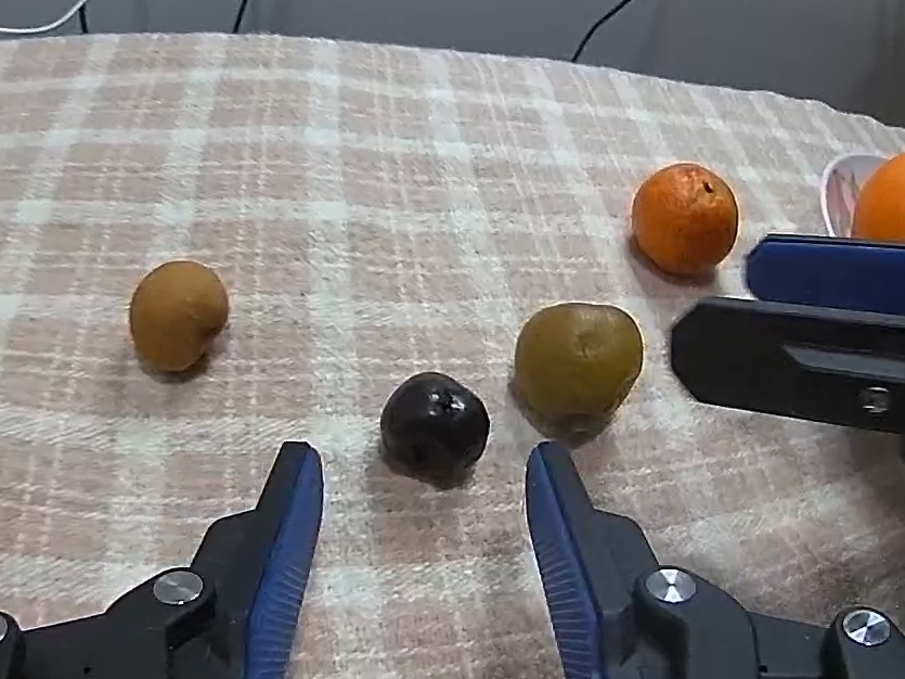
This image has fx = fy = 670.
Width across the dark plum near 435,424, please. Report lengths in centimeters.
I'd estimate 2.6 centimeters.
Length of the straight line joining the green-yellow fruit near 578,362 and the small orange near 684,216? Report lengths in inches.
Approximately 3.1 inches.
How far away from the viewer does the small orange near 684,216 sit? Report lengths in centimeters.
Around 20.5 centimeters.
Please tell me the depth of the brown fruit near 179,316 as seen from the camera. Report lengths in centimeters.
I'd say 15.3 centimeters.
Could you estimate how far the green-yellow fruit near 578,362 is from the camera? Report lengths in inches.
Roughly 6.3 inches.
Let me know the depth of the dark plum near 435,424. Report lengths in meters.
That's 0.147 meters.
